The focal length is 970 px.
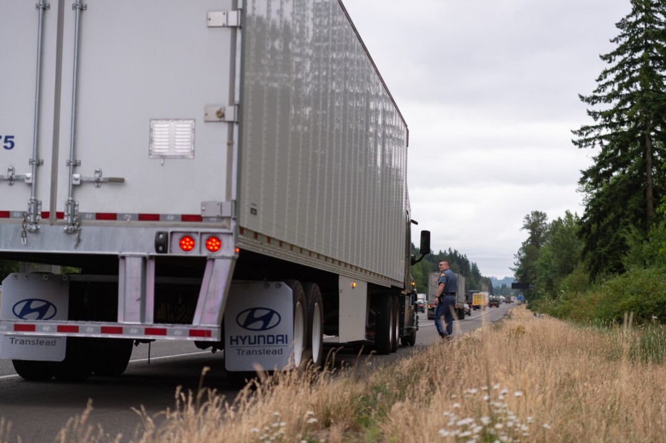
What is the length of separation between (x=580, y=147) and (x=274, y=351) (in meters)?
43.7

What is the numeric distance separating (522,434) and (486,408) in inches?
29.7

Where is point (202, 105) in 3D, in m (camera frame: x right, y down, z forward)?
(-1.15, -1.03, 8.56)

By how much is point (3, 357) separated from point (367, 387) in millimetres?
4015

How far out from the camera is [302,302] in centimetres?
1052

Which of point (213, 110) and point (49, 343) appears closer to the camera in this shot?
point (213, 110)

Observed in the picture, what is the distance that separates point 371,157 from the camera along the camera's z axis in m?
16.3

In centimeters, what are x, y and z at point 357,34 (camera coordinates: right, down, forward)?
(36, -277, 1434)

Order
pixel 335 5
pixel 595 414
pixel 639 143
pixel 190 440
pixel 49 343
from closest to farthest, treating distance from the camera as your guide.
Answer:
pixel 190 440 < pixel 595 414 < pixel 49 343 < pixel 335 5 < pixel 639 143

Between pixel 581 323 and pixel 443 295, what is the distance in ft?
39.6

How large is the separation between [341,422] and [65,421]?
2481 mm

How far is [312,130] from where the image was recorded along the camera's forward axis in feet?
37.2

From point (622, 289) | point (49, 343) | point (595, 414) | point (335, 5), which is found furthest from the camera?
point (622, 289)

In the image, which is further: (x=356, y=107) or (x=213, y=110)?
(x=356, y=107)

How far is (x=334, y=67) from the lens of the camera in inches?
491

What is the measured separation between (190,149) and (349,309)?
6.63 m

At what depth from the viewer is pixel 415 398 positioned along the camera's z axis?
304 inches

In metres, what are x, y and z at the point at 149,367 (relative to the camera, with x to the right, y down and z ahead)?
(-2.71, 2.17, 14.29)

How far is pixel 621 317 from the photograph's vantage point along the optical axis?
95.3 feet

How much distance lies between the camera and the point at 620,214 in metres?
47.9

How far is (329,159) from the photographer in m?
12.5

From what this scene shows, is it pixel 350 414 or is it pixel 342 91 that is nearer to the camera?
pixel 350 414

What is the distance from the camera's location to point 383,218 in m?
18.4
